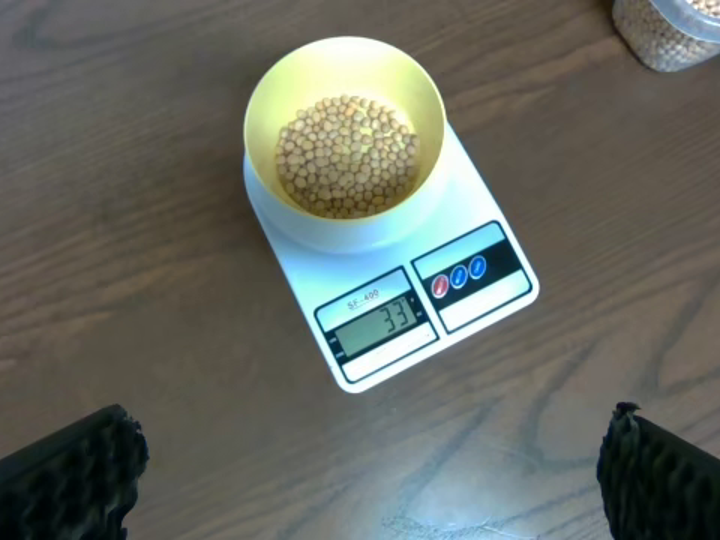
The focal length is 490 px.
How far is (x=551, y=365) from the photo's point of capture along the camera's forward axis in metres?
0.330

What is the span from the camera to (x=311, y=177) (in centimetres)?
31.2

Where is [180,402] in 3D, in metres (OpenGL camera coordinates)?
(-0.121, -0.090, -0.333)

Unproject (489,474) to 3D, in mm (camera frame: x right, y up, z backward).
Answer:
(85, -134, -315)

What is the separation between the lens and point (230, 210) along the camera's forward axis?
1.196ft

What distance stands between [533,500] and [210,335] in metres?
0.242

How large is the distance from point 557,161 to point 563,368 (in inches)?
6.08

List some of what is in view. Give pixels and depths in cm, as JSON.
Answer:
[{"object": "bowl", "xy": [347, 153], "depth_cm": 31.7}, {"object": "display", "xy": [375, 324], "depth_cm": 32.2}, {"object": "white kitchen scale", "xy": [300, 270], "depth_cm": 32.6}]

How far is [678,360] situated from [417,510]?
20.5cm

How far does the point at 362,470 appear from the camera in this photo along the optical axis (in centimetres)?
31.9

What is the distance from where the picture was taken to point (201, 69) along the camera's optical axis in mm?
394

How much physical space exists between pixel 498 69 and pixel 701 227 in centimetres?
19.4

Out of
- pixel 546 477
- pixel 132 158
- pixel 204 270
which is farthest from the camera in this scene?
pixel 132 158

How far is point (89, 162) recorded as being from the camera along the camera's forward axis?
378 mm

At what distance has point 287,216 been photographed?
296mm

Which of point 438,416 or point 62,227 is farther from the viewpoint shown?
point 62,227

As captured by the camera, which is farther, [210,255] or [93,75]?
[93,75]

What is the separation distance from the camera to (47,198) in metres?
0.372
